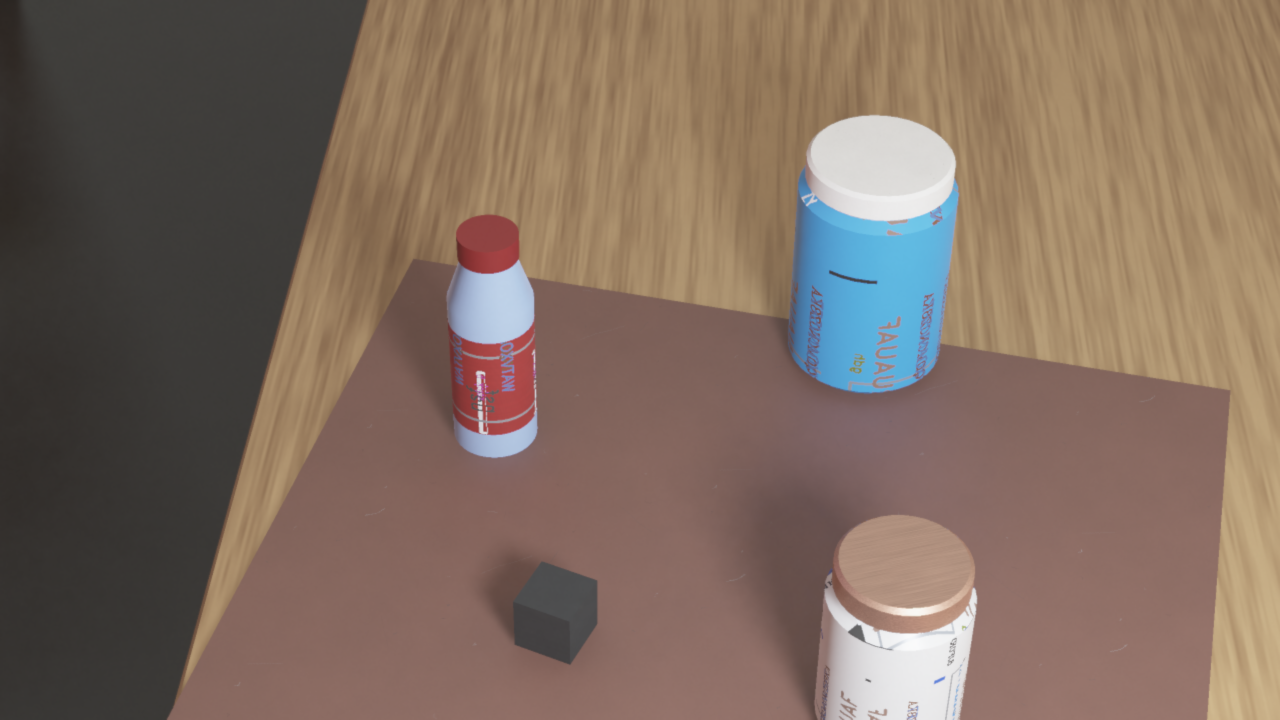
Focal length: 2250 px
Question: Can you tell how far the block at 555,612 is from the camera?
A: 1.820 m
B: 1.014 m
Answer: B

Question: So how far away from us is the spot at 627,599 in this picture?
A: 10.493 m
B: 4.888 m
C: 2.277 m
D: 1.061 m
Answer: D

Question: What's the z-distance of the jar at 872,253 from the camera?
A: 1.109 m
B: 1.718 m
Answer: A

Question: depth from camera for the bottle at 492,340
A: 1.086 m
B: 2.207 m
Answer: A

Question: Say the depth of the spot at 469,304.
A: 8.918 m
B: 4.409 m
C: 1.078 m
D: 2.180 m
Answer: C

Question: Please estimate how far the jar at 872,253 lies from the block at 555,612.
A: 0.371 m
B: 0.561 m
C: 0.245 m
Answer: C

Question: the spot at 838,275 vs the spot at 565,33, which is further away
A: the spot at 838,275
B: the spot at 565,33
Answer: B

